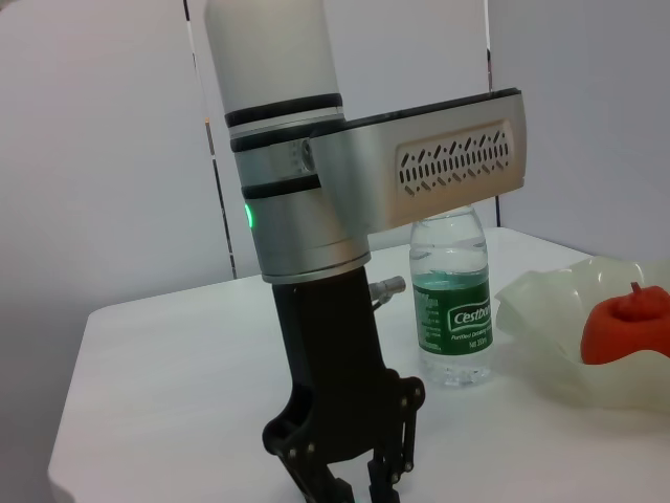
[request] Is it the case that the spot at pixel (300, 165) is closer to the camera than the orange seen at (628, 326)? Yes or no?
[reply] Yes
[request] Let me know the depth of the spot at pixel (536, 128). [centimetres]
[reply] 84.9
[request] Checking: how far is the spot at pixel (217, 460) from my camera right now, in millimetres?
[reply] 452
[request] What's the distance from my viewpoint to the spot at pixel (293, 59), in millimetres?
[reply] 288
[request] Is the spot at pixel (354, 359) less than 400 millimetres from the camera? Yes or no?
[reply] Yes
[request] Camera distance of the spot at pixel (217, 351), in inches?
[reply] 25.4
